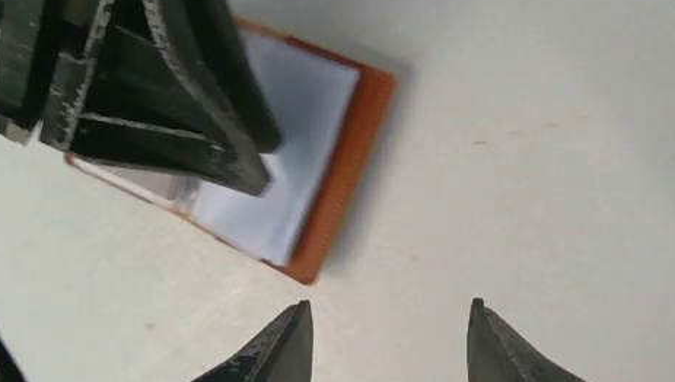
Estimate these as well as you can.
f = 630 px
What's the range from the camera to the surface at (277, 174)? No need to be exact. 299 mm
Could you work out the distance between the surface at (649, 59) and the surface at (631, 254)? No need to be exact. 85 mm
Is it more than 100 mm from the camera to the surface at (631, 254)? Yes
